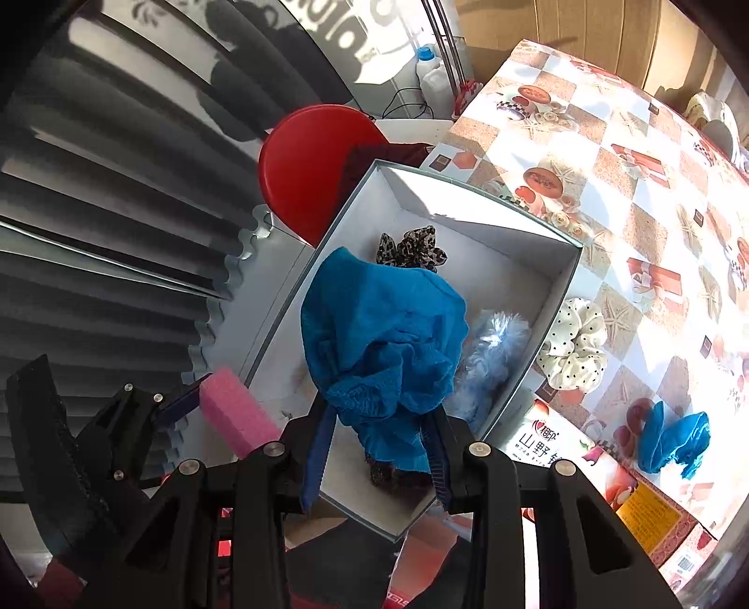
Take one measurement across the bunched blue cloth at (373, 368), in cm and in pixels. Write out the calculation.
True span ≈ 5.4 cm
Opposite edges: (303, 350), (452, 390)
Apparent span = √((452 − 303)² + (390 − 350)²) = 154 px
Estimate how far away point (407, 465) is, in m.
0.117
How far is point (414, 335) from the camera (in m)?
0.096
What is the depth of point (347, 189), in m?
0.625
